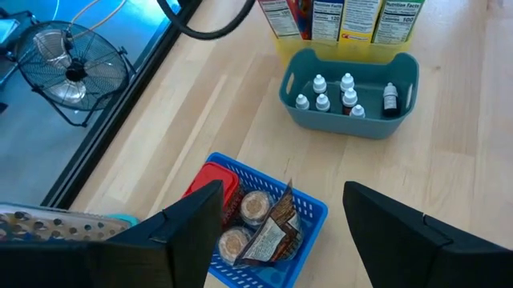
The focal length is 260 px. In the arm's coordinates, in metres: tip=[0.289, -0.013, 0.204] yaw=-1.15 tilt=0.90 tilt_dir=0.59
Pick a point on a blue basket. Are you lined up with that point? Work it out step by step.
Blue basket: at (255, 181)
Going straight down, the gripper lands at: (306, 250)
Gap right in the picture: about -0.053 m
Gap up in the picture: about 0.082 m
Picture right, in the arm's axes = (cos(yaw), sin(yaw)) = (cos(-1.15), sin(-1.15)) = (0.408, -0.913)
Picture up, in the arm's axes = (-sin(yaw), cos(yaw)) = (0.913, 0.408)
Move = gap right * picture right + gap up * picture up = -0.053 * (0.408, -0.913) + 0.082 * (0.913, 0.408) = (0.053, 0.082) m
Goal = tip + move = (0.289, -0.013) + (0.053, 0.082) = (0.342, 0.069) m
Distance to move = sqrt(0.053^2 + 0.082^2) = 0.098 m
Lined up (within 0.02 m)? 0.098 >= 0.02, so no
